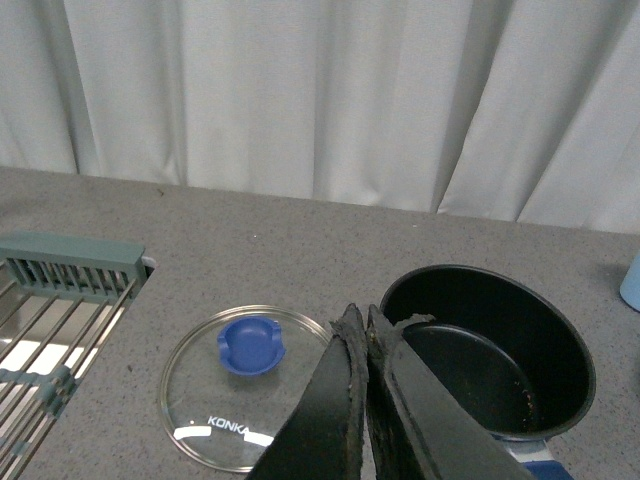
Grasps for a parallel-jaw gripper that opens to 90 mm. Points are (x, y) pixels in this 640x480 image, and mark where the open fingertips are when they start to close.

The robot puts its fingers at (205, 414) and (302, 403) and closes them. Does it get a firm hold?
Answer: No

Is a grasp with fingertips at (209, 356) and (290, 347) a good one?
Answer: Yes

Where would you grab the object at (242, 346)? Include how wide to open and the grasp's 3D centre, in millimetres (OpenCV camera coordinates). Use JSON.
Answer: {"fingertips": [[207, 370], [294, 360]], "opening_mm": 77, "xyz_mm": [-60, 106, 356]}

